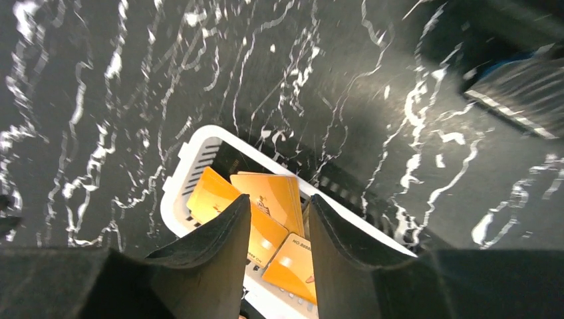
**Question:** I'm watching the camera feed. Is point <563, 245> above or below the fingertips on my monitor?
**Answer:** below

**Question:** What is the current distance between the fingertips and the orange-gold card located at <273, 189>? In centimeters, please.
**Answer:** about 7.8 centimeters

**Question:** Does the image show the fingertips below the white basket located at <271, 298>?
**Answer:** no

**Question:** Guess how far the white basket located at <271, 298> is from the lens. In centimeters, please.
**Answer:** about 24.3 centimeters

